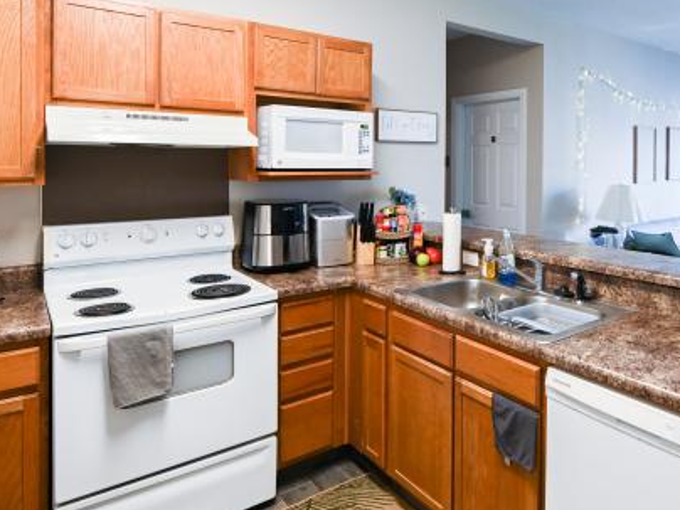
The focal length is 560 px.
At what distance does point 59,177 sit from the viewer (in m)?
2.68

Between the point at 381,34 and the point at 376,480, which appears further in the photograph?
the point at 381,34

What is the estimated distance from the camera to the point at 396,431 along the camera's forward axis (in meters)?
2.40

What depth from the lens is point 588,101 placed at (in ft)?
15.6

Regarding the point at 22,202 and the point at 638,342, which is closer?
the point at 638,342

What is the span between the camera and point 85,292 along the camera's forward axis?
2.51 metres

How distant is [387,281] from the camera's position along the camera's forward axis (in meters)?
2.58

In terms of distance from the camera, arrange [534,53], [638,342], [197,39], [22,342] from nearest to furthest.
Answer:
[638,342] → [22,342] → [197,39] → [534,53]

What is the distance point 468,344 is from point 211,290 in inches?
43.7

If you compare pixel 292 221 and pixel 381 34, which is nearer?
pixel 292 221

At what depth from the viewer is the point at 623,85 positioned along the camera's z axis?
5.05 meters

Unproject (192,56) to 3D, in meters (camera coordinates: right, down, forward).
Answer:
(-0.62, -0.87, 2.56)

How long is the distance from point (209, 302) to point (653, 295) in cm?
166

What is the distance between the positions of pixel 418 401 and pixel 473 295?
23.2 inches

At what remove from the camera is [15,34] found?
7.47 ft

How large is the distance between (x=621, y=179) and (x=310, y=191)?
360 centimetres

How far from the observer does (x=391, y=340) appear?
94.5 inches

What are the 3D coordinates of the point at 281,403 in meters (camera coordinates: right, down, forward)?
(-0.22, 0.63, 2.56)

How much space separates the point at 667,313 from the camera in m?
1.83

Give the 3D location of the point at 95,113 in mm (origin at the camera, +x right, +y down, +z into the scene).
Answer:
(-901, -547, 2327)

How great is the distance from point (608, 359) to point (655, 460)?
0.94 ft

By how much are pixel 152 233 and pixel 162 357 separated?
0.84 meters

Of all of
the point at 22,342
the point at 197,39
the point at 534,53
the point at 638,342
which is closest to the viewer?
the point at 638,342
